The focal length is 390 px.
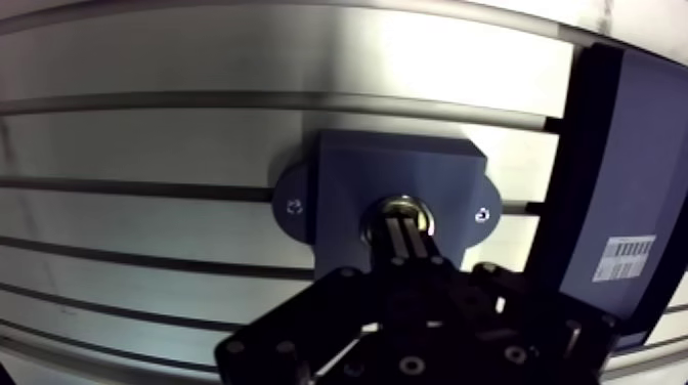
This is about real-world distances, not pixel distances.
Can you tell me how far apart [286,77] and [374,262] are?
9.1 cm

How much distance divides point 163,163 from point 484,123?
166mm

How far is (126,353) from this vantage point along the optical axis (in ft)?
0.879

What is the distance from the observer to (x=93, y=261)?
0.224m

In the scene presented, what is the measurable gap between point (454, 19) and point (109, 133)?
0.596ft

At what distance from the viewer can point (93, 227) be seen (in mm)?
211

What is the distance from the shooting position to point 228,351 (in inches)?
3.68

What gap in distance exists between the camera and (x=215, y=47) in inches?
6.53

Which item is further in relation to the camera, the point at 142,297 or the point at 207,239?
the point at 142,297

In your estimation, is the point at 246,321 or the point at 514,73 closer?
the point at 514,73

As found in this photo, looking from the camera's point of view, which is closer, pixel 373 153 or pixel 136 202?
pixel 373 153

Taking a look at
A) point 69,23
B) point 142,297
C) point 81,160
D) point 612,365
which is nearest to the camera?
point 69,23

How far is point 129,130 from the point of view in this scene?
18.4 cm

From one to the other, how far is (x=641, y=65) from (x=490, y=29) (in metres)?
0.095

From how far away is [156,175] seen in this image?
19.5cm

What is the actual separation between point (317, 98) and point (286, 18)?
41 millimetres

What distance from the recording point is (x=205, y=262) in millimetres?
227

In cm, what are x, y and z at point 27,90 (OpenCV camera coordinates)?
(-17.3, -6.1, 17.0)

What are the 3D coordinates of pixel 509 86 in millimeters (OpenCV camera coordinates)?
(88, -53, 172)

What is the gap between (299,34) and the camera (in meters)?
0.164

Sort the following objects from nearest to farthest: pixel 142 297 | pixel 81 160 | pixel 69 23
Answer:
pixel 69 23 < pixel 81 160 < pixel 142 297

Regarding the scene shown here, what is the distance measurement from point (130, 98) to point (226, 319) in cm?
14.9

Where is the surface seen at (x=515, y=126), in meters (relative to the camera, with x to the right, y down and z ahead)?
(0.097, -0.037, 0.187)
